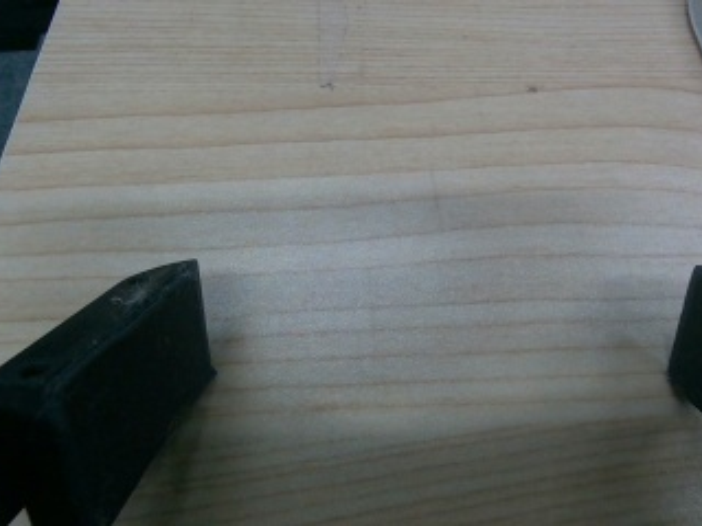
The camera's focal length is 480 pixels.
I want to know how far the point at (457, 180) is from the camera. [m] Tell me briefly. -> The point at (457, 180) sits 0.113 m from the camera.
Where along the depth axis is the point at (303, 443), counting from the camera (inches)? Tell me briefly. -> The range from the camera to the point at (303, 443) is 3.6 in.
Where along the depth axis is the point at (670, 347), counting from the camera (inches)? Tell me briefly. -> The distance from the camera to the point at (670, 347) is 3.6 in.
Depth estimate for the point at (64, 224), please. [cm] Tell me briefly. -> The distance from the camera to the point at (64, 224) is 11.6 cm.
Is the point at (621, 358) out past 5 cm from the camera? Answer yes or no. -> yes
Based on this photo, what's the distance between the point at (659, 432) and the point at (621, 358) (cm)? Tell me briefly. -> Taking depth into account, the point at (659, 432) and the point at (621, 358) are 1.5 cm apart.
